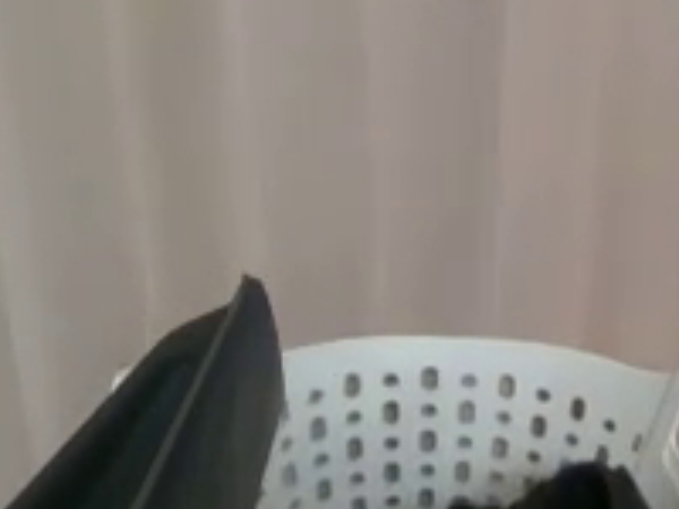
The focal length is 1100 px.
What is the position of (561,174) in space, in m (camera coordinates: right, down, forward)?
(0.183, -0.066, 0.906)

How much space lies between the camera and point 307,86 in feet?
2.781

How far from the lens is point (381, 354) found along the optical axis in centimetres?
100.5

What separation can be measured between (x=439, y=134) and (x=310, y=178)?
0.105 metres

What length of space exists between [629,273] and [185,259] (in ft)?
1.216

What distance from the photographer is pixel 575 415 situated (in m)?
0.978

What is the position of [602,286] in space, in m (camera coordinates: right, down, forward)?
(0.232, 0.027, 0.964)

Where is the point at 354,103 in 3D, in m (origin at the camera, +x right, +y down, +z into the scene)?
(0.016, -0.112, 0.866)

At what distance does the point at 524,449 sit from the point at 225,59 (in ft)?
1.463

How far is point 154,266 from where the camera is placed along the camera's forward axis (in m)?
0.946

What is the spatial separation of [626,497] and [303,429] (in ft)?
1.198

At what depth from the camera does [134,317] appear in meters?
0.966

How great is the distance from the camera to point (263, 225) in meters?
0.892

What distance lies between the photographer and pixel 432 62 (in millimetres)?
852

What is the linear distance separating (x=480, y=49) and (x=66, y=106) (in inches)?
11.63

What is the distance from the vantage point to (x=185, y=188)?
89.5 centimetres

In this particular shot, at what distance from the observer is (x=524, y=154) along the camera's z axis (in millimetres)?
893

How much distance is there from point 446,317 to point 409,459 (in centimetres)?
15.7
